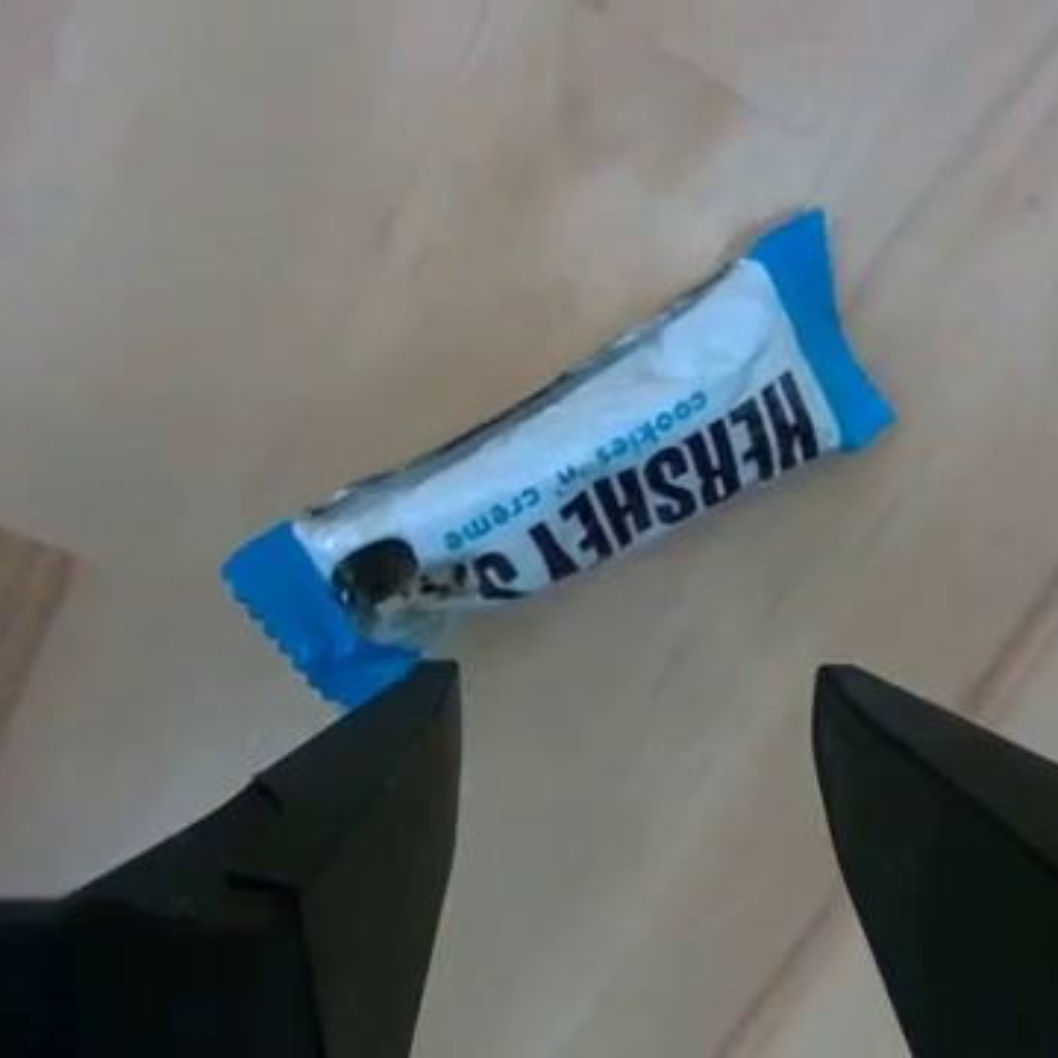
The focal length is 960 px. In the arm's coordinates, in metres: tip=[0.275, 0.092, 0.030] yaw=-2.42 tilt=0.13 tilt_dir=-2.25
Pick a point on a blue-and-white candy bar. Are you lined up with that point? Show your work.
Blue-and-white candy bar: pixel (562, 504)
Going straight down, the gripper lands at: (588, 581)
Gap right in the picture ≈ -0.007 m
Gap up in the picture ≈ 0.019 m
Picture right, in the arm's axes = (cos(yaw), sin(yaw)) = (cos(-2.42), sin(-2.42)) = (-0.751, -0.661)
Picture up, in the arm's axes = (-sin(yaw), cos(yaw)) = (0.661, -0.751)
Move = gap right × picture right + gap up × picture up = -0.007 × (-0.751, -0.661) + 0.019 × (0.661, -0.751) = (0.018, -0.010) m
Goal = tip + move = (0.275, 0.092) + (0.018, -0.010) = (0.293, 0.082) m
Distance to move = √(0.018² + (-0.010)²) = 0.021 m
Lined up (within 0.02 m)? 0.021 ≥ 0.02, so no
